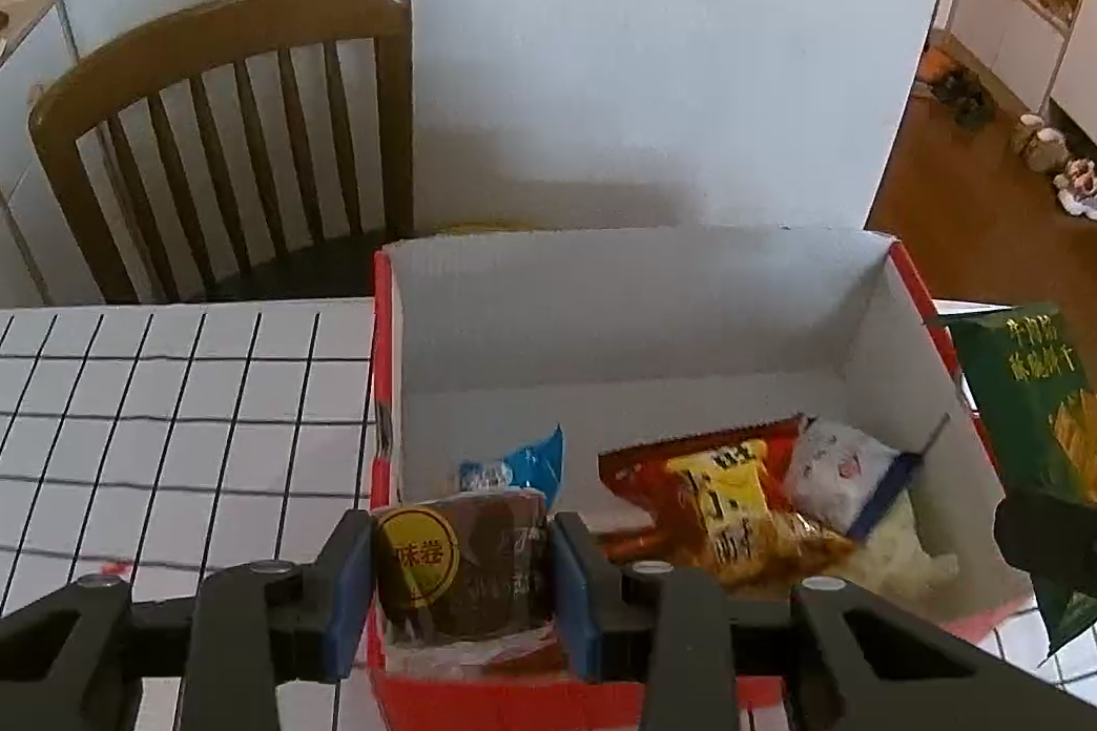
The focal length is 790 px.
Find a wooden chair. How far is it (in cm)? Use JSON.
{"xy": [248, 137], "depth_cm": 91.8}
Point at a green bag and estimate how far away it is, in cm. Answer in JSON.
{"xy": [1040, 410], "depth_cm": 14.6}
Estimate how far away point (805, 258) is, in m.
0.395
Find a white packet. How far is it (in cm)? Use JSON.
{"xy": [846, 473], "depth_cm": 36.0}
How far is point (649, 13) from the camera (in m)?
1.017
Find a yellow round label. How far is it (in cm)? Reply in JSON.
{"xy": [420, 555], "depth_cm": 13.5}
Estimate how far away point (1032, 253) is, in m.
1.716
